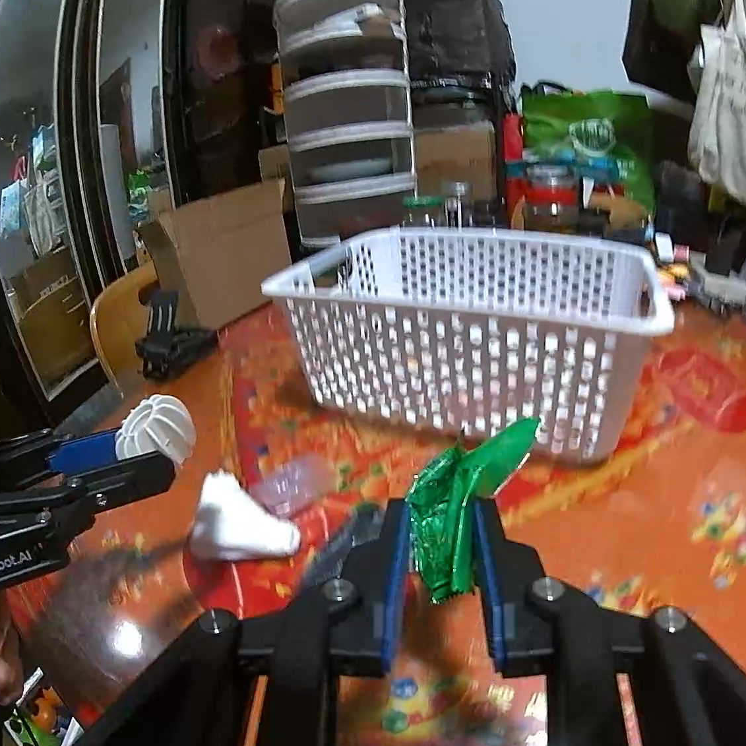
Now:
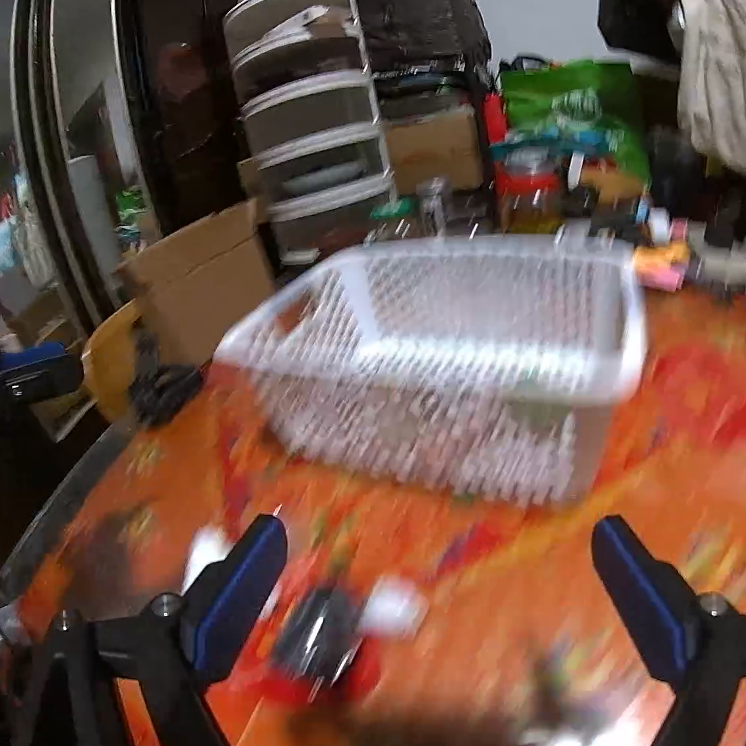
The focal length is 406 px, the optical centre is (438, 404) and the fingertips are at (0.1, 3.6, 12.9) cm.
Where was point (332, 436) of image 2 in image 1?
[366, 382]
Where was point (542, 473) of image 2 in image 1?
[574, 419]
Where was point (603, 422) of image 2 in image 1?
[637, 370]
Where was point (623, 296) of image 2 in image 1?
[647, 277]
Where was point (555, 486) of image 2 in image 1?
[585, 435]
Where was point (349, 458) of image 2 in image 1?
[376, 409]
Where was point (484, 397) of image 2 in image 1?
[527, 331]
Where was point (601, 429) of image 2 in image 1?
[633, 377]
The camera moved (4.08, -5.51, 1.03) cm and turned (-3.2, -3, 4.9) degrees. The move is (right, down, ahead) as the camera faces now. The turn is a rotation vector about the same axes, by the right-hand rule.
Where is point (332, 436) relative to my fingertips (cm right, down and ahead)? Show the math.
Match in image 1: (366, 382)
Lens distortion: small
Corrected for the turn = (366, 382) rotated by (3.2, 3, -4.9) degrees = (385, 365)
Shift in y = 365 - 436 = -71 px
Pixels from centre = 365 - 404 = -39 px
Depth = (focal length * move down - pixels from centre * move ahead) / shift = (406 * (-5.51) - (-39) * 1.03) / (-71) = (-2237.06 - (-40.17)) / (-71) = -2196.89 / (-71) = 30.9 cm
Right of the camera: about -8.3 cm
Down from the camera: about 2.5 cm
From the fingertips = (right, down, depth) - fingertips = (-8.3, 2.5, 30.9) - (0.1, 3.6, 12.9) = (-8.4, -1.1, 18.0) cm
Would the fingertips close on that exact spot? no
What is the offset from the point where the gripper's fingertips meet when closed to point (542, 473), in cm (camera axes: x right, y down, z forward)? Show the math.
Match in image 1: (574, 419)
Lens distortion: small
Corrected for the turn = (574, 419) rotated by (3.2, 3, -4.9) degrees = (598, 384)
Shift in y = 384 - 473 = -89 px
Pixels from centre = 384 - 404 = -20 px
Depth = (focal length * move down - pixels from centre * move ahead) / shift = (406 * (-5.51) - (-20) * 1.03) / (-89) = (-2237.06 - (-20.6)) / (-89) = -2216.46 / (-89) = 24.9 cm
Right of the camera: about 6.6 cm
Down from the camera: about 4.4 cm
From the fingertips = (right, down, depth) - fingertips = (6.6, 4.4, 24.9) - (0.1, 3.6, 12.9) = (6.5, 0.8, 12.0) cm
Would the fingertips close on that exact spot? no
